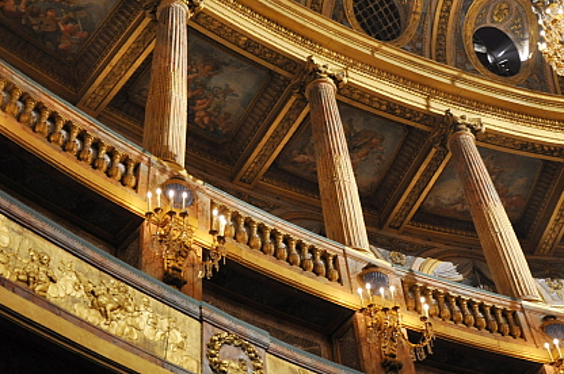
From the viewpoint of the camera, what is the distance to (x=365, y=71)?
14266 mm

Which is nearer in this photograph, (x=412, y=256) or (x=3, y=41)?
(x=3, y=41)

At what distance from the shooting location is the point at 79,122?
27.4 ft

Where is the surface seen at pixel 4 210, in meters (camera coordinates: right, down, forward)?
(-2.16, 0.19, 5.94)

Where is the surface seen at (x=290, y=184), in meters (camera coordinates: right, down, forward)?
(0.16, -0.05, 15.45)

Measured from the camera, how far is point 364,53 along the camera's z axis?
46.7 ft

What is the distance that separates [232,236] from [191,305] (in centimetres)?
220

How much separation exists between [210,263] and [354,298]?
221cm

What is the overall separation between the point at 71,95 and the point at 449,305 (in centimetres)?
721

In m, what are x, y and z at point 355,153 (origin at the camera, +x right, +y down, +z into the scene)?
(1.44, -0.66, 15.48)

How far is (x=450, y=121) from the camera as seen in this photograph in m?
14.5

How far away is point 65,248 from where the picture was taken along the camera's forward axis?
245 inches

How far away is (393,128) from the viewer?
50.1 feet

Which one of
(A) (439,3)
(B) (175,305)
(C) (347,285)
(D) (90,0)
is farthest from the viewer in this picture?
(A) (439,3)

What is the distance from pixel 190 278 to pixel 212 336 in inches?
49.0

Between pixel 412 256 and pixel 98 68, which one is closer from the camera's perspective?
pixel 98 68

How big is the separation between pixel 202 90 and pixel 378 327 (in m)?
6.35

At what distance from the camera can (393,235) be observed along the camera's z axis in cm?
1643

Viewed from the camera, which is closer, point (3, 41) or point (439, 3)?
point (3, 41)

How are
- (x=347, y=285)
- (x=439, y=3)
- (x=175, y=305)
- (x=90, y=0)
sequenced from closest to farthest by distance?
1. (x=175, y=305)
2. (x=347, y=285)
3. (x=90, y=0)
4. (x=439, y=3)

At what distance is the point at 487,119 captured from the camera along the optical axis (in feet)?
49.9

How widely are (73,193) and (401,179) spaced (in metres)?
8.93

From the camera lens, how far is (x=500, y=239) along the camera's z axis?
39.8ft
